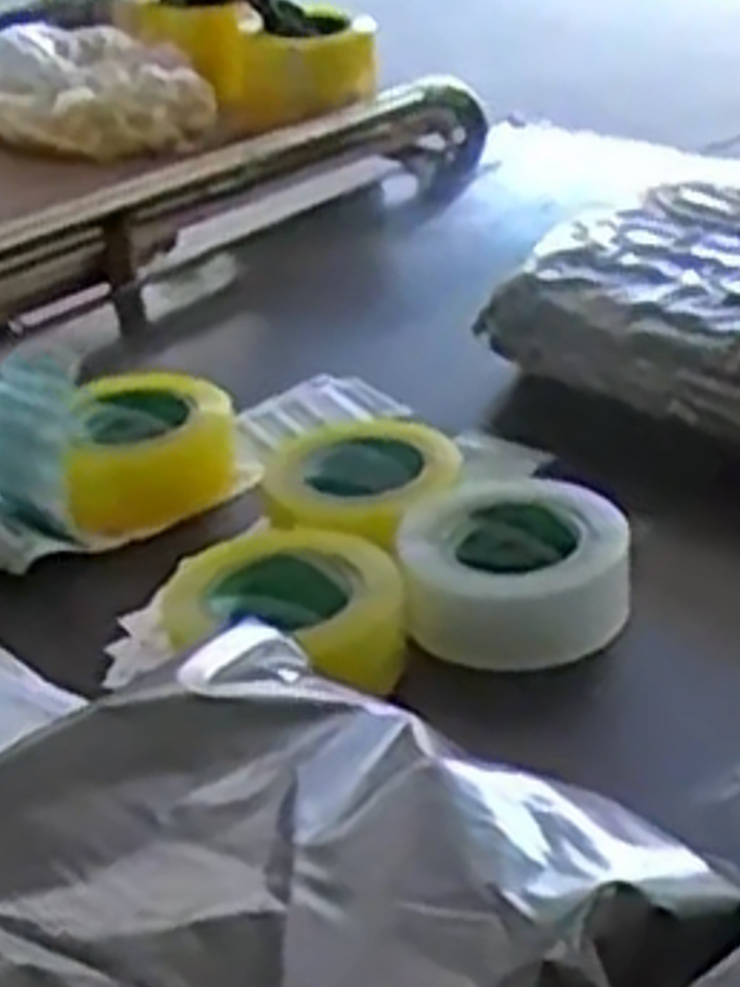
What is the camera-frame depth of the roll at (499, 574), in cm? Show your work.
Edge pixels: (396, 560), (631, 560)
Physical size parallel to the image plane ~ 12.7 cm
Size in the image = 631 - 396 = 235 px
Focal length ~ 1780 px
Distance from the camera = focal length * physical size / size in the image = 1780 * 12.7 / 235 = 96.2 cm
